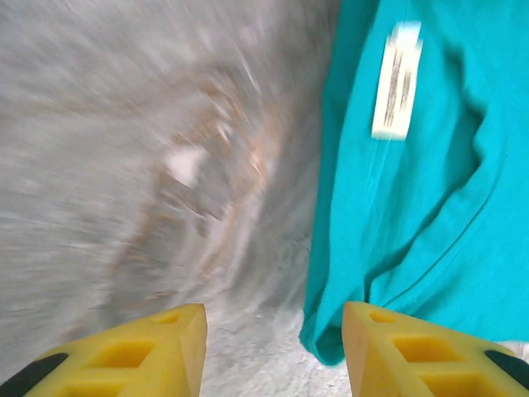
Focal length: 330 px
the small white fabric tag seen at (397,80) from gripper fingertips (inches)	4.4
